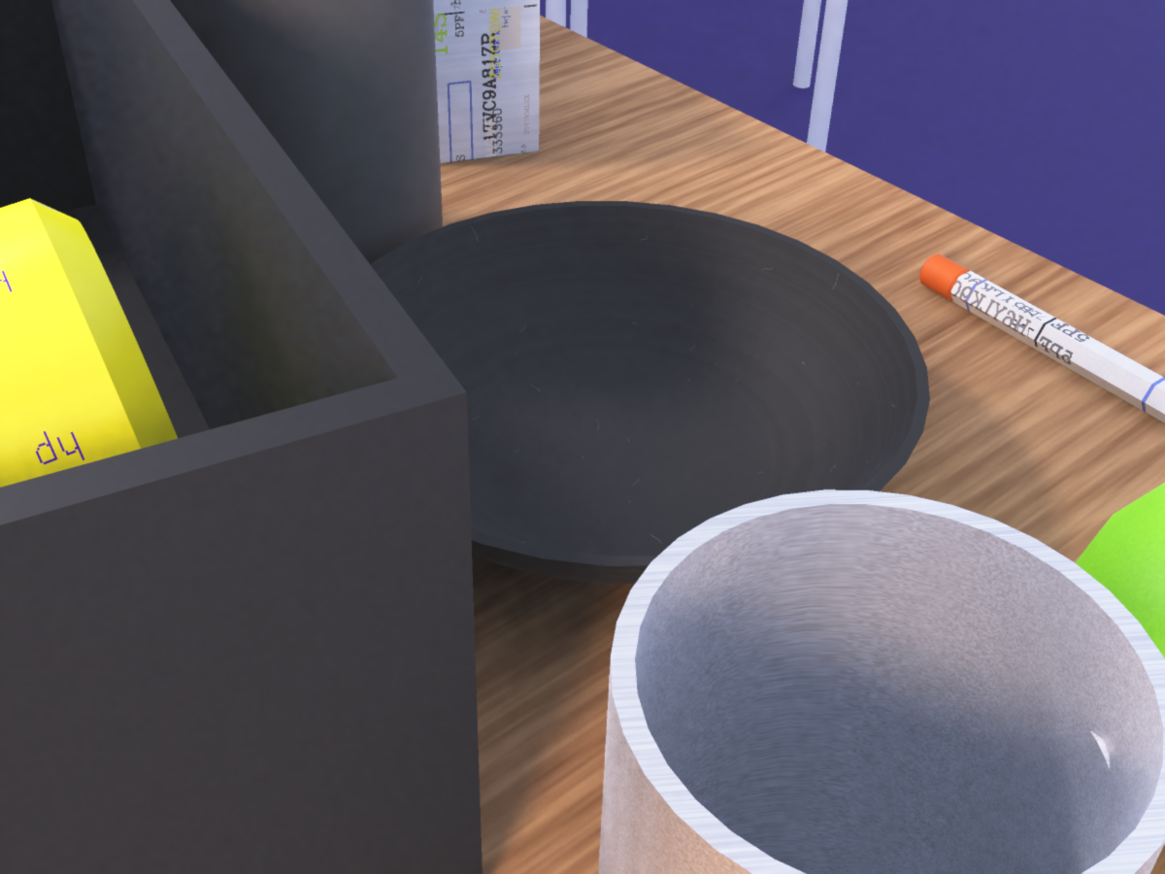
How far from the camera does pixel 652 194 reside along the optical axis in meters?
0.483

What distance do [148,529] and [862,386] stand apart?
8.94 inches

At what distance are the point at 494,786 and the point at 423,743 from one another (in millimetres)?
59

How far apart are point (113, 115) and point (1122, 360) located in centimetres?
28.6

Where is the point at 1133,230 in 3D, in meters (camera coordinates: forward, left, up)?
(1.990, -0.789, 0.295)

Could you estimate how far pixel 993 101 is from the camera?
2.315 metres

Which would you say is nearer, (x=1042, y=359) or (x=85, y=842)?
(x=85, y=842)

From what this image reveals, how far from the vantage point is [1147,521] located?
0.883 feet

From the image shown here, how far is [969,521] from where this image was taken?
192 mm

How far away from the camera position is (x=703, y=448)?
36.8cm

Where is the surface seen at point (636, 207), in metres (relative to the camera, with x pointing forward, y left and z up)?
(0.406, -0.016, 0.067)

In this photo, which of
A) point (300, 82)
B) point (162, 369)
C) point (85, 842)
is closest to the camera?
point (85, 842)

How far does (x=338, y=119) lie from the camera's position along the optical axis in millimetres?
364

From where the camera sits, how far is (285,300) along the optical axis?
0.800 ft

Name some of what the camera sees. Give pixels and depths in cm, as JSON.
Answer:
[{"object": "bowl", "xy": [652, 375], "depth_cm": 39.3}]

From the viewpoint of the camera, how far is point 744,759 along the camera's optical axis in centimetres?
22.6

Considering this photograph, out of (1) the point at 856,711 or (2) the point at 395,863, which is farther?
(2) the point at 395,863

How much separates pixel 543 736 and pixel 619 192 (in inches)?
9.44
